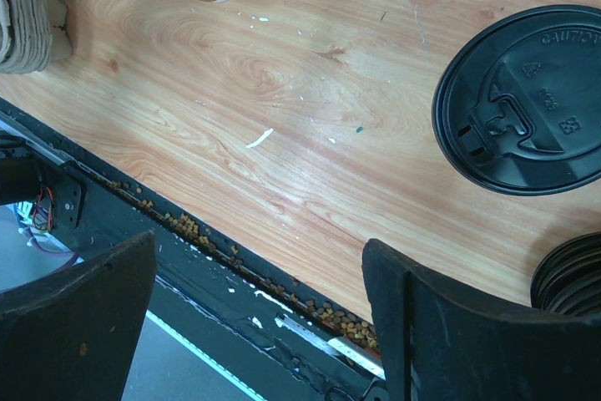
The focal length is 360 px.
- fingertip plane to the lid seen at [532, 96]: 2.4 inches
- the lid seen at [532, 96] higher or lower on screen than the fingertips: Higher
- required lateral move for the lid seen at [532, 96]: Right
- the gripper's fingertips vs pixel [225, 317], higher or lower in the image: Higher
